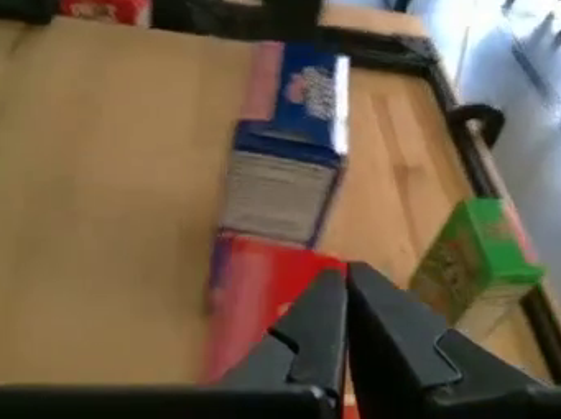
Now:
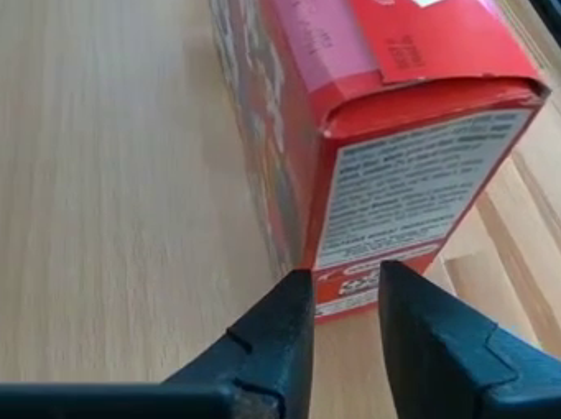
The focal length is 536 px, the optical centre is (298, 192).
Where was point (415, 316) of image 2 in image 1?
on the gripper
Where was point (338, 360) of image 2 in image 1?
out of view
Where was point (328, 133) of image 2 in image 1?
moved
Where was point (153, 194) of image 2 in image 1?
[117, 339]
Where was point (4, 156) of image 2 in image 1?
[7, 276]
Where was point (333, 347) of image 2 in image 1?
out of view
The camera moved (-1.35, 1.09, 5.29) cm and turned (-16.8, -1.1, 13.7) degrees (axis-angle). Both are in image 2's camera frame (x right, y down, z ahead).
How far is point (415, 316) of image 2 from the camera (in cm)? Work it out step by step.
In image 1: it moves with the camera, so can't triangulate
Estimated depth: about 8.0 cm
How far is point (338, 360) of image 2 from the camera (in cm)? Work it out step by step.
In image 1: out of view, so can't triangulate
Estimated depth: about 18.8 cm
